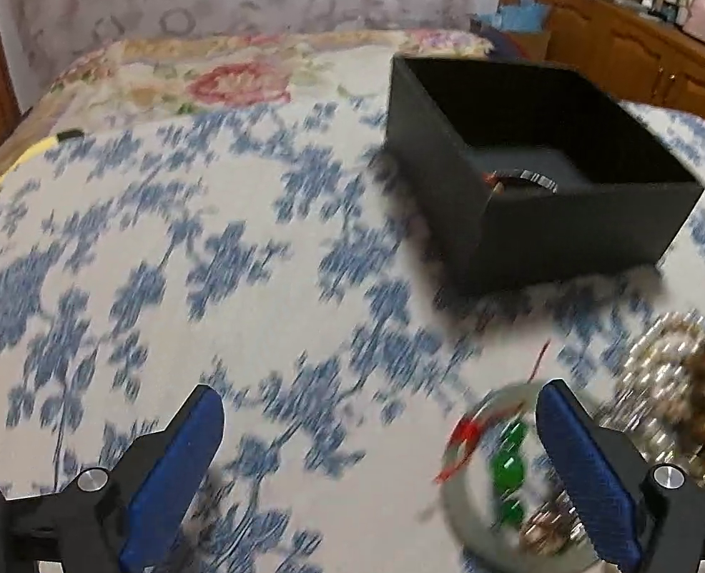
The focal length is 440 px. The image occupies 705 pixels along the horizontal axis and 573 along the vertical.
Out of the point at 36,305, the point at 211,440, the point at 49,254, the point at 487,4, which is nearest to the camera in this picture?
the point at 211,440

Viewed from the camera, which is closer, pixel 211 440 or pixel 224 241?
pixel 211 440

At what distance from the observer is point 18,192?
0.224m

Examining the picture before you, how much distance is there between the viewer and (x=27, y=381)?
0.144 meters

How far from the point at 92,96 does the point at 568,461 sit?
3.750ft

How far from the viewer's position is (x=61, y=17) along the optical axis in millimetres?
1369

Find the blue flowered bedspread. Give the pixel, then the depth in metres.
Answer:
(111, 284), 0.179 metres

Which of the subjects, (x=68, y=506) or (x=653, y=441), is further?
(x=653, y=441)

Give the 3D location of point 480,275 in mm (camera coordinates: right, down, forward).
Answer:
(51, -4, 171)

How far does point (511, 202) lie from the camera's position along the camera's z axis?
141 millimetres

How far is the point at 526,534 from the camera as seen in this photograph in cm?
11.7

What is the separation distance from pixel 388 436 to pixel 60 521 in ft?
0.352

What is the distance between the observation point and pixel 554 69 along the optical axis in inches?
9.05

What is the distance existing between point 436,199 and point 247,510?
0.145 m

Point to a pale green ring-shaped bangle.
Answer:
[515,488]

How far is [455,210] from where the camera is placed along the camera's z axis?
169 millimetres

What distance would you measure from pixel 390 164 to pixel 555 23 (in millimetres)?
1867

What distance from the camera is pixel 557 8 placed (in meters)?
1.478

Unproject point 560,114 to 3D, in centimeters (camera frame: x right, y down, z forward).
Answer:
(13.5, -11.2, 24.8)
